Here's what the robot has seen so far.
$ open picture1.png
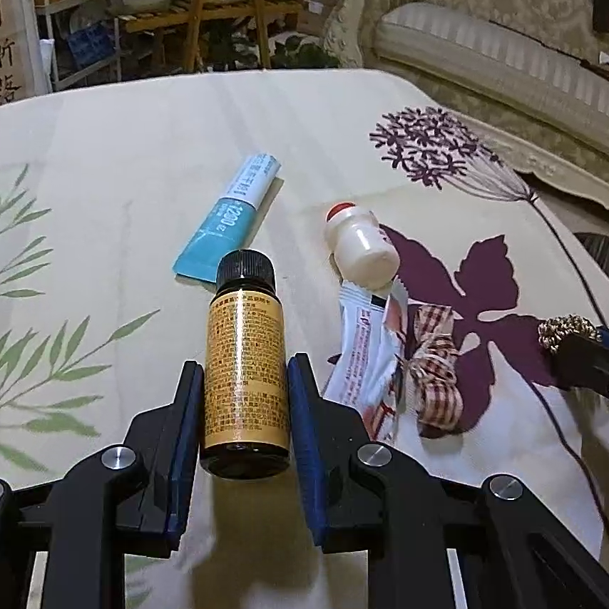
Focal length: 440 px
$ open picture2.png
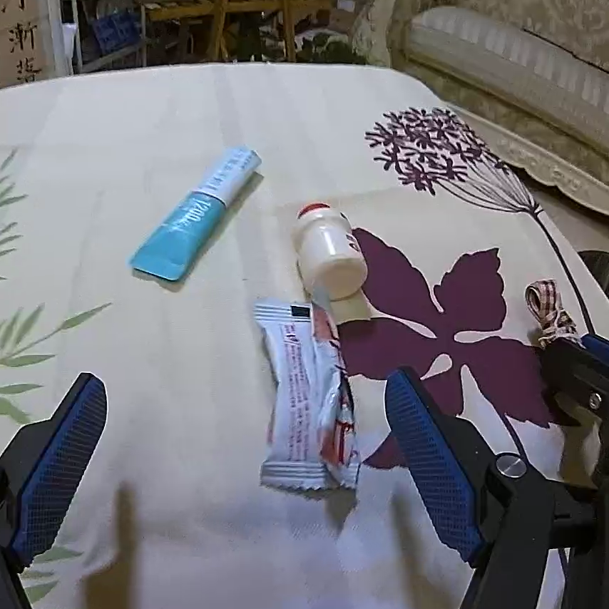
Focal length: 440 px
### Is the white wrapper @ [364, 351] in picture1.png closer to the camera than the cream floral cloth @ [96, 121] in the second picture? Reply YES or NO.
YES.

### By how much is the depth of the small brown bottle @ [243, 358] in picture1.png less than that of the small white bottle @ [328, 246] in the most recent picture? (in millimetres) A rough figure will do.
53 millimeters.

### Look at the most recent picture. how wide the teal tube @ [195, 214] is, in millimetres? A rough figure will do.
23 millimeters.

